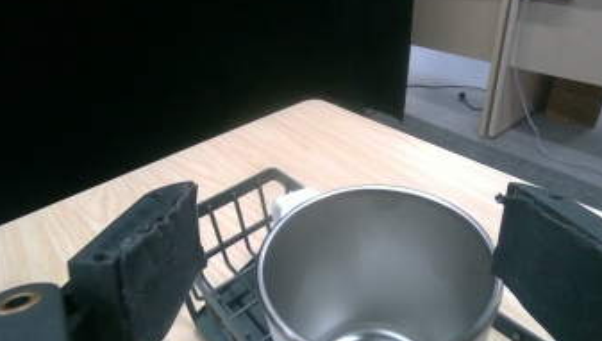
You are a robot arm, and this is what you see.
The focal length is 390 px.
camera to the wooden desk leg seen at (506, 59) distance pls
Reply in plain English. The camera is separated from the wooden desk leg seen at (506, 59) by 1.46 meters.
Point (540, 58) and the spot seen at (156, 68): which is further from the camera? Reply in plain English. Of point (540, 58) and the spot seen at (156, 68), the more distant from the viewpoint is point (540, 58).
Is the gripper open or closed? The gripper is open.
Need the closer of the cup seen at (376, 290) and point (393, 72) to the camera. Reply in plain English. In this photo, of the cup seen at (376, 290) and point (393, 72), the one closer to the camera is the cup seen at (376, 290).
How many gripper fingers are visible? Two gripper fingers.
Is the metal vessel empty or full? The metal vessel appears to be empty.
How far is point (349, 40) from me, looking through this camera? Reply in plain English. The z-distance from the camera to point (349, 40) is 1.31 meters.
